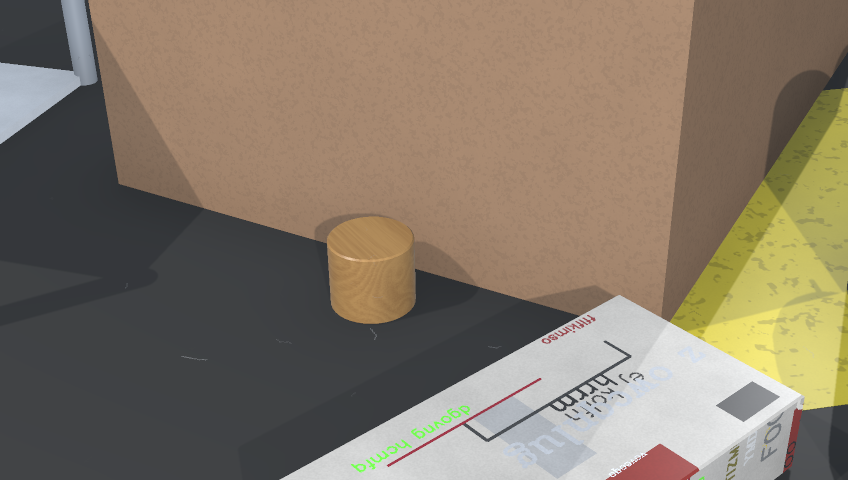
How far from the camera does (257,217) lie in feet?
1.945

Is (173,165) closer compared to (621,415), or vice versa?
(621,415)

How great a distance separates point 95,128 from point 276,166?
0.573ft

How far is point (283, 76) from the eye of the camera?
0.542 meters

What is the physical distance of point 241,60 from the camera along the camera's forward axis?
550mm

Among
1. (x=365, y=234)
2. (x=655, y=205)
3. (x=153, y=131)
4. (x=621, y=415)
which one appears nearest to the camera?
(x=621, y=415)

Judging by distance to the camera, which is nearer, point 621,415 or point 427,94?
point 621,415

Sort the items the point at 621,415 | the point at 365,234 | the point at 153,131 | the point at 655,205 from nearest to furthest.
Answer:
the point at 621,415
the point at 655,205
the point at 365,234
the point at 153,131

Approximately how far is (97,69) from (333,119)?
0.292m

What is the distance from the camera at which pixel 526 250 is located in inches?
20.44

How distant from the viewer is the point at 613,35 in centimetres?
45.1

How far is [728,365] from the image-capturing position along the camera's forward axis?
0.433 m

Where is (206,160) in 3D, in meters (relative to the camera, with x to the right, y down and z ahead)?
(-0.108, -0.040, 0.592)

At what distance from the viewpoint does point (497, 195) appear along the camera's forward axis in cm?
51.3

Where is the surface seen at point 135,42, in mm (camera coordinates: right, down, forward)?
(-140, -96, 579)

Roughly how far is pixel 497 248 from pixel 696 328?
9.2 cm

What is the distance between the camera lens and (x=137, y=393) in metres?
0.479

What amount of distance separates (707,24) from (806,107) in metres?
0.261

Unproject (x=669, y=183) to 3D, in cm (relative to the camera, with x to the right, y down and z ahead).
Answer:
(9.7, -2.2, 46.9)

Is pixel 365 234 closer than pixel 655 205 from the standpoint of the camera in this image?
No

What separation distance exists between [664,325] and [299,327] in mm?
159

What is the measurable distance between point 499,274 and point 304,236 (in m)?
0.106

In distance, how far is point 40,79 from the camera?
29.22 inches
